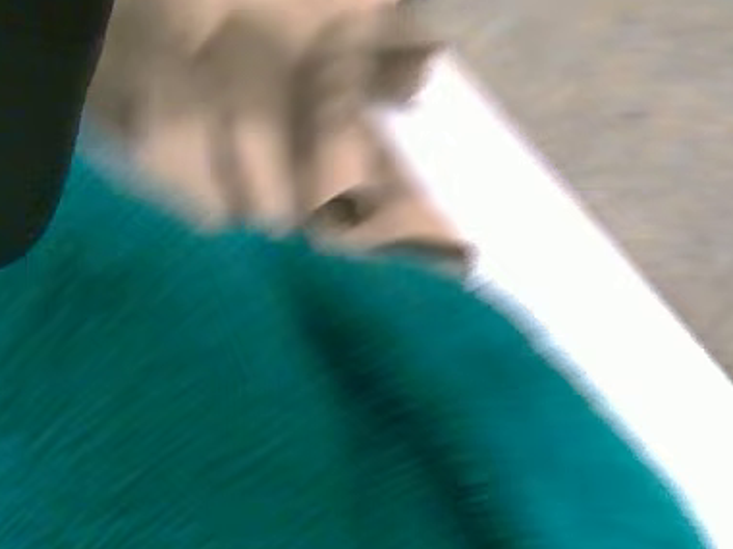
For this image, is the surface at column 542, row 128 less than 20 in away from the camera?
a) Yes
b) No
b
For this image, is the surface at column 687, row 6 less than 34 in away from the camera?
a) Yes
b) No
a
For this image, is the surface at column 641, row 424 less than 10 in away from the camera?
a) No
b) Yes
a
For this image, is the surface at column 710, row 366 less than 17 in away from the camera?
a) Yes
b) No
b
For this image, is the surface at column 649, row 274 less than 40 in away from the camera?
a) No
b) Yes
b
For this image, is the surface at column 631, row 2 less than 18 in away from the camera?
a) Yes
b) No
b
